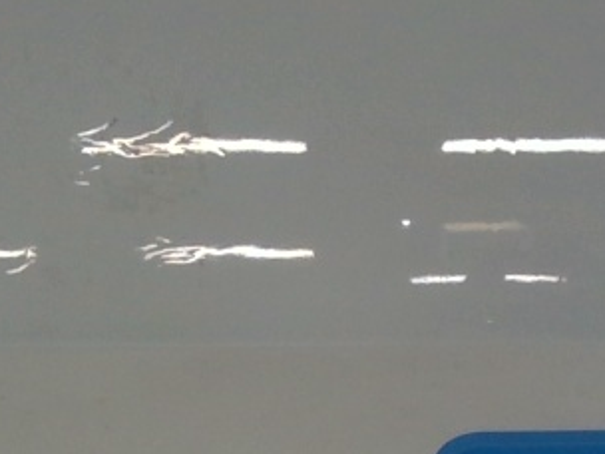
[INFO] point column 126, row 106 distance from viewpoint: 67.8cm
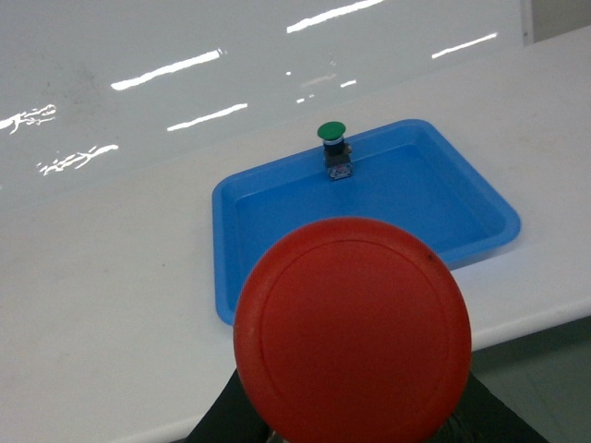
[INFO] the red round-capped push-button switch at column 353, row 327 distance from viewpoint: 5.9cm
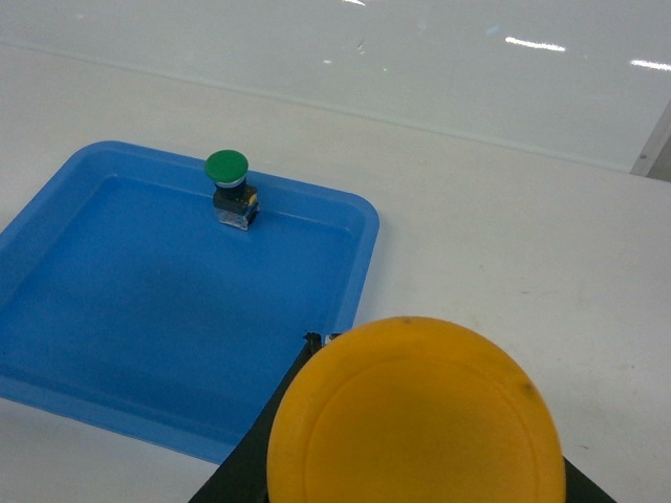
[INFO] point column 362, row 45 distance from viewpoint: 50.1cm
